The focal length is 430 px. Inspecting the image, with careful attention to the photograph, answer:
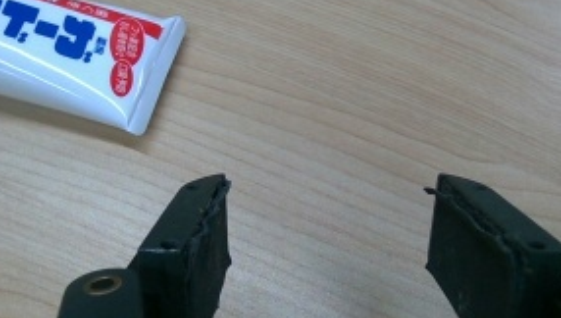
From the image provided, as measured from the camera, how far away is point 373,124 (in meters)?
0.169

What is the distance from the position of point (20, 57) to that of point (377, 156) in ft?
0.444

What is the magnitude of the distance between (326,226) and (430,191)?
0.038 meters

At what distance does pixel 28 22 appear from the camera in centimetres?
16.3

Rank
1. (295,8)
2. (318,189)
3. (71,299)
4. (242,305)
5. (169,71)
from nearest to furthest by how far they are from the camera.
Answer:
(71,299) → (242,305) → (318,189) → (169,71) → (295,8)

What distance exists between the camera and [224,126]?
16.9 centimetres

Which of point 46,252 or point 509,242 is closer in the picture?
point 509,242

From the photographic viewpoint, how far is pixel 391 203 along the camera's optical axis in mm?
151

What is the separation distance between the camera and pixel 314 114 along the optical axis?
0.565 ft

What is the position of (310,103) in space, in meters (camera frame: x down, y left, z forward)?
(-0.023, -0.013, 0.175)

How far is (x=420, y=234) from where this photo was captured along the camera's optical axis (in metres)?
0.145

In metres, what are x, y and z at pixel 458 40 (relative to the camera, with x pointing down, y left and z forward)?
(-0.054, -0.081, 0.195)

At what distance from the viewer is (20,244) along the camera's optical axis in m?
0.143

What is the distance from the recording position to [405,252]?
0.141 meters

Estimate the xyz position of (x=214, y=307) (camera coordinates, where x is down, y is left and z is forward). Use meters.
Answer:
(0.030, 0.013, 0.086)

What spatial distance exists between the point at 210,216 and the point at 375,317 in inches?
2.96

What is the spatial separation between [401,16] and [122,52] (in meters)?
0.126

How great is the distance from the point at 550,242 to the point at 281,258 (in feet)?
0.285

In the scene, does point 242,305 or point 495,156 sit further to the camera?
point 495,156

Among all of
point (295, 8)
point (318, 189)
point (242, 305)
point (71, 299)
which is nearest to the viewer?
point (71, 299)

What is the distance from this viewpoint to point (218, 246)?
89 millimetres

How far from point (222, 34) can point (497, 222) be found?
0.502 ft

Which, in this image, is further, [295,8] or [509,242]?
[295,8]
